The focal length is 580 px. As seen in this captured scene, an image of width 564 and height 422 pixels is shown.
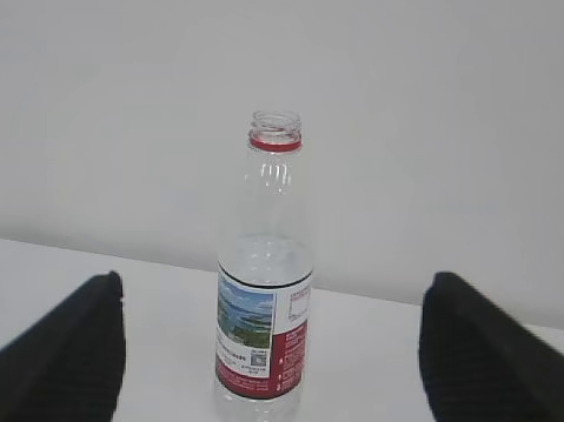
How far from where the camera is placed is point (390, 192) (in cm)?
53.6

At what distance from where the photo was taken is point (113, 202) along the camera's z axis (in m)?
0.596

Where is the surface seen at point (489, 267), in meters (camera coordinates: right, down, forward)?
(0.196, 0.053, 0.555)

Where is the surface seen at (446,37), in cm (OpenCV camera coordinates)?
(13.3, -14.0, 46.1)

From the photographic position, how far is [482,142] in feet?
1.639

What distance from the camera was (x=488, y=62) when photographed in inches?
18.34

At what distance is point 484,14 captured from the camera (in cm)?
44.6

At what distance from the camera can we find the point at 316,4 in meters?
0.464

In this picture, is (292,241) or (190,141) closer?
(292,241)

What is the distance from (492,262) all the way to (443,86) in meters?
0.180

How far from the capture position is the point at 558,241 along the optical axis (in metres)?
0.530

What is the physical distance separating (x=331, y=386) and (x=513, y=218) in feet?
0.738

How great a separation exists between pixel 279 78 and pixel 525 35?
0.659 ft

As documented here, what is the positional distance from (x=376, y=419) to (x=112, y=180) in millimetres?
336

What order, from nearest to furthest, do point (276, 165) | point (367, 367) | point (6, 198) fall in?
1. point (276, 165)
2. point (367, 367)
3. point (6, 198)

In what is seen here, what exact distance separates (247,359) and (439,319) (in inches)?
11.21

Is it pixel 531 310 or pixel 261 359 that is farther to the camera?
pixel 531 310

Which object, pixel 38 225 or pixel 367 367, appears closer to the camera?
pixel 367 367

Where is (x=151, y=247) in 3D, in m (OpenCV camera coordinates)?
(-0.138, 0.038, 0.613)

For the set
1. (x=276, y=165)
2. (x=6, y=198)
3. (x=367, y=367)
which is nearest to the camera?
(x=276, y=165)

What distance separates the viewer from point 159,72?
0.520m

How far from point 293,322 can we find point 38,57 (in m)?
0.356

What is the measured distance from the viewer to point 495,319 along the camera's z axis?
0.098m
